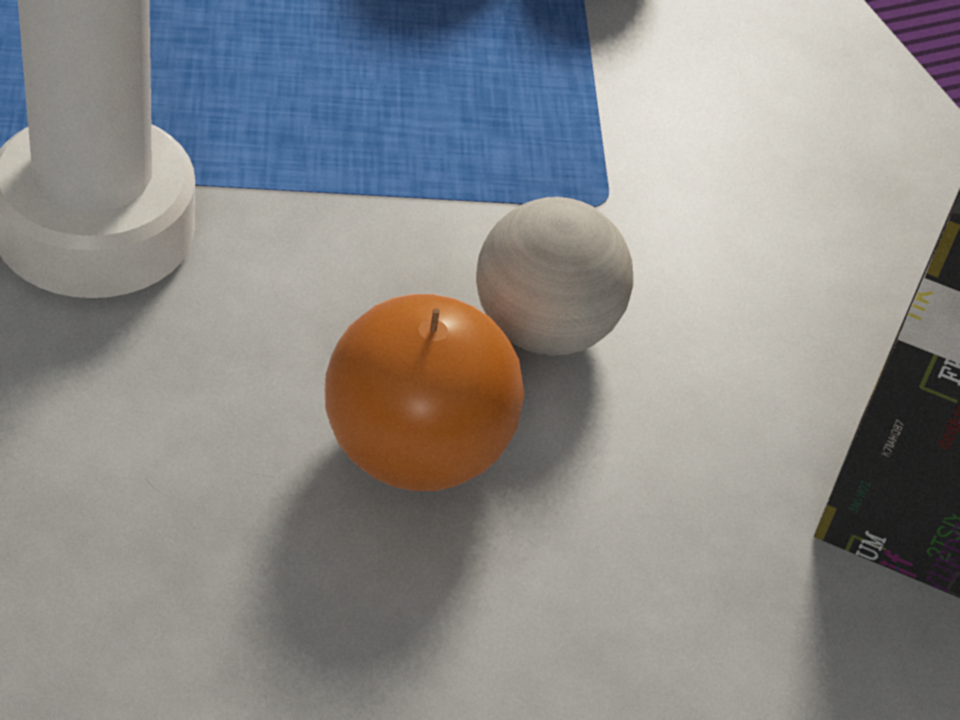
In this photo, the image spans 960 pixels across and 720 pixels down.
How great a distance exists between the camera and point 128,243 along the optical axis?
71.9 cm

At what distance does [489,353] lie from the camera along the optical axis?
26.04 inches

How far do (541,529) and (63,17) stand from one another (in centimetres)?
25.5

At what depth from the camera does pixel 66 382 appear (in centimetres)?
71.0

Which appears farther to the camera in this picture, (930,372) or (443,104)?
(443,104)

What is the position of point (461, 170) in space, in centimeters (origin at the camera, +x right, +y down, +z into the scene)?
(-0.8, -8.4, 81.8)

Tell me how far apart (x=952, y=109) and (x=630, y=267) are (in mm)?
251

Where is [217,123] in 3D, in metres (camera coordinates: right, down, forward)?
(-0.117, -0.105, 0.819)

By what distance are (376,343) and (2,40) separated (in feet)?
0.96

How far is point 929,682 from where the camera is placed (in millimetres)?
666

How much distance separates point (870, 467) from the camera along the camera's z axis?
665 mm

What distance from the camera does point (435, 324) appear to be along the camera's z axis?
0.66 meters

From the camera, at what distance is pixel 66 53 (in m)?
0.67

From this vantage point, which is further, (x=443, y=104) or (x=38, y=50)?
(x=443, y=104)

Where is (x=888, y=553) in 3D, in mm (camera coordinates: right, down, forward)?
(154, 73, 692)

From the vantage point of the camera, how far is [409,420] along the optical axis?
25.53 inches

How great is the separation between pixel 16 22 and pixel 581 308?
0.32 metres

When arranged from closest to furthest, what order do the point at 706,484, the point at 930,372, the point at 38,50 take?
the point at 930,372 < the point at 38,50 < the point at 706,484

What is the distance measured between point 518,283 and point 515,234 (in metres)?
0.02

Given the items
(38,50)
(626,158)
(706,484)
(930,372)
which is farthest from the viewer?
(626,158)

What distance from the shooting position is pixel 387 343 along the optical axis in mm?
656

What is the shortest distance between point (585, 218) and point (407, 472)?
0.13 metres
